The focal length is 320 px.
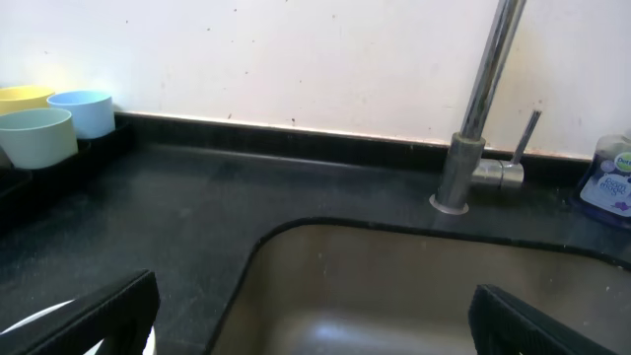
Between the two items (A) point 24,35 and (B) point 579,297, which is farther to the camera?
(A) point 24,35

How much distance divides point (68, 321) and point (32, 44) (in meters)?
0.64

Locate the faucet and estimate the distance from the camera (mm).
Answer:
(483, 108), 360 mm

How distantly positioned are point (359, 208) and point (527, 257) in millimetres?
203

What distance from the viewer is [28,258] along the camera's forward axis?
11.91 inches

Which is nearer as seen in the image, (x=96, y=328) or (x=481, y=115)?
(x=96, y=328)

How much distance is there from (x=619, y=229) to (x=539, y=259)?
126 mm

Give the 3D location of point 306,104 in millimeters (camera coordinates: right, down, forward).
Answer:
(-12, -118, 499)

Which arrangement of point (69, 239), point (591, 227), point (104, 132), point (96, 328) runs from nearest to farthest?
point (96, 328) → point (69, 239) → point (591, 227) → point (104, 132)

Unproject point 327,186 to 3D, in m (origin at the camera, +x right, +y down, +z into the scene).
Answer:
(0.019, 0.009, 0.447)

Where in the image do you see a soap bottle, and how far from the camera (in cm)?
(609,182), 40.8 cm

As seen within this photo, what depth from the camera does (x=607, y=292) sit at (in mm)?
358

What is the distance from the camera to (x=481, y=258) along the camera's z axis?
1.250 feet

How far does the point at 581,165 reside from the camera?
47.4 centimetres

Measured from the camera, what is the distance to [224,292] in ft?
0.92

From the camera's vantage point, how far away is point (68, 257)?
306 millimetres

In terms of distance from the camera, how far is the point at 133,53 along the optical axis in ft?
1.62

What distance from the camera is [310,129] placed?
0.51 meters

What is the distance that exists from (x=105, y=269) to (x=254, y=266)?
0.14 meters
